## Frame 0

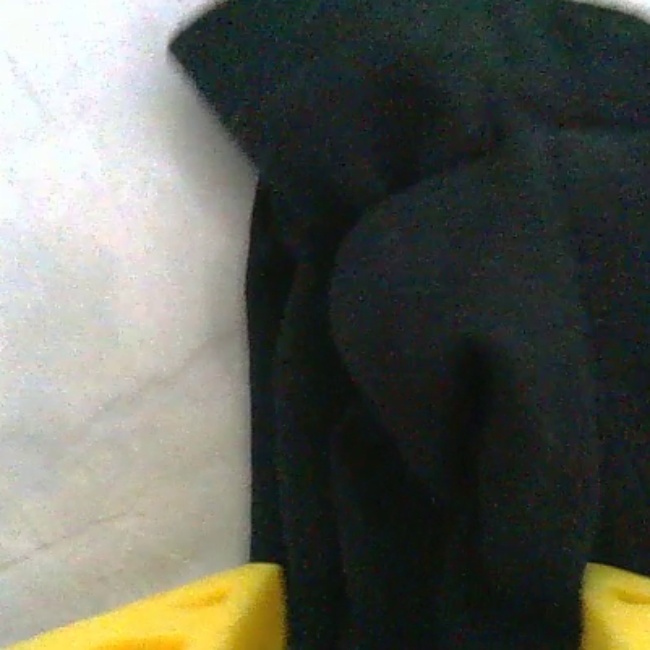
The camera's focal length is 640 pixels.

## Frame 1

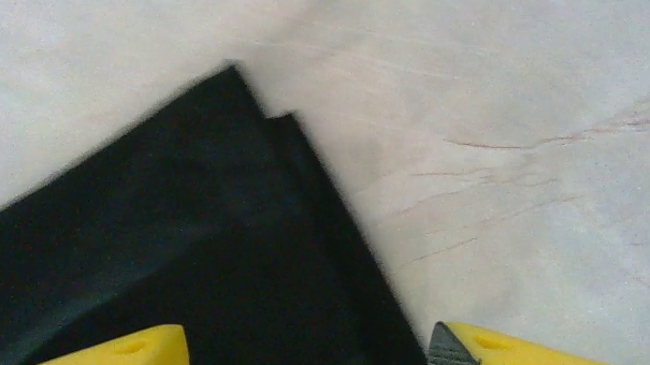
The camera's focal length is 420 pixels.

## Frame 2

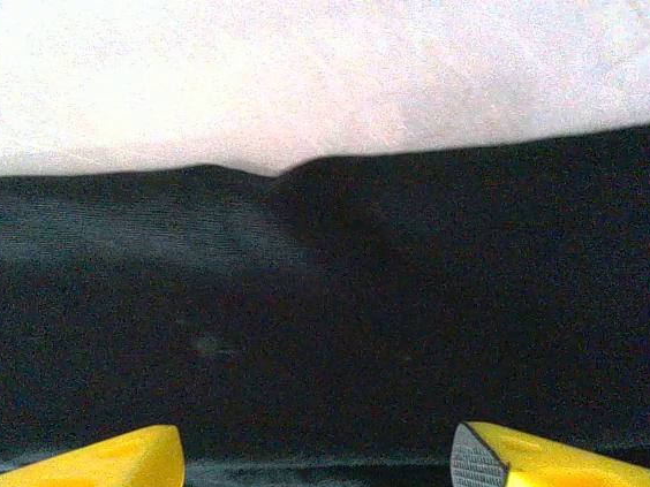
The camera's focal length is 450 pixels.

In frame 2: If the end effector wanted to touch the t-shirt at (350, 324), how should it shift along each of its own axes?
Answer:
right 0.9 centimeters, then up 0.8 centimeters, then forward 3.5 centimeters
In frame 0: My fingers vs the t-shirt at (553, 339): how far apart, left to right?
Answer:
right 1.6 centimeters
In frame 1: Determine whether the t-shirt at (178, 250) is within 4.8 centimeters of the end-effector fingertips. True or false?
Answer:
false
